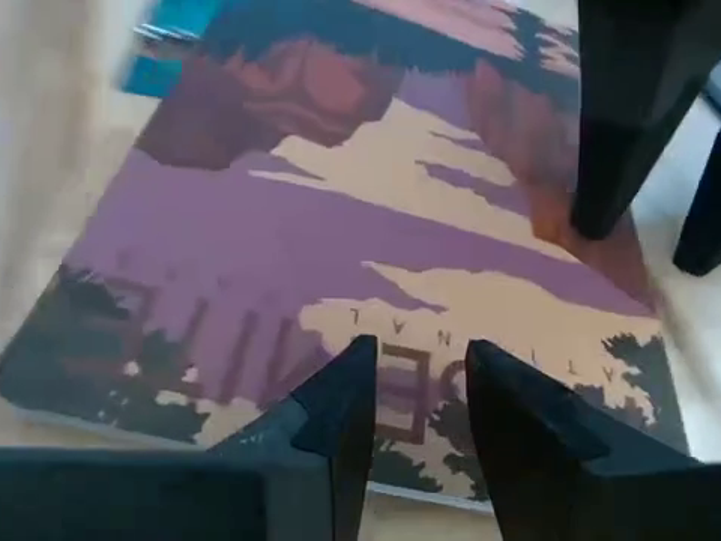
The distance from the camera to the printed title located at column 406, row 359 is 11.6cm.
The photo places the spot at column 527, row 57 at a depth of 20.2cm.
The Euclidean distance from the spot at column 184, row 313 to the printed title located at column 406, row 359 measures 5.2cm.
From the viewpoint of this photo, the spot at column 184, row 313 is 10.9cm away.
The camera is separated from the spot at column 464, row 513 by 10.5cm.
The range from the camera to the spot at column 171, row 266 is 11.5cm.
From where the picture was taken, the spot at column 562, row 430 is about 6.1cm away.
The vector from the spot at column 171, row 266 to the spot at column 464, row 513 has a length of 8.7cm.
